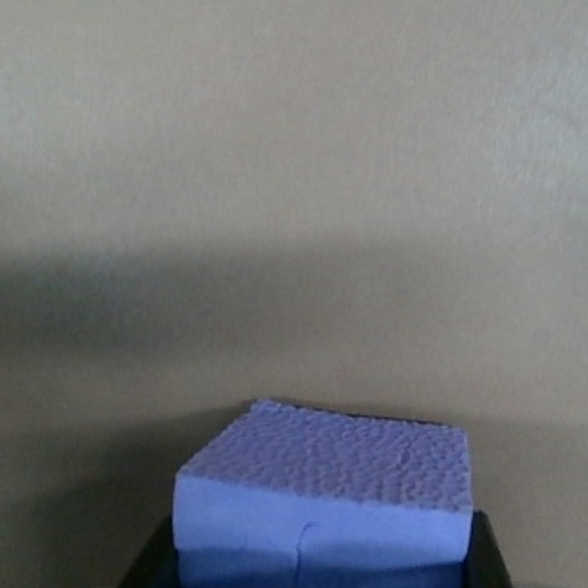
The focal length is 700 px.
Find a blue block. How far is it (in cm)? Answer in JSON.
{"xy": [324, 522], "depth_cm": 13.5}
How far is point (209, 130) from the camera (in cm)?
19.1
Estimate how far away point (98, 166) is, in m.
0.195
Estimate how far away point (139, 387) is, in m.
0.200
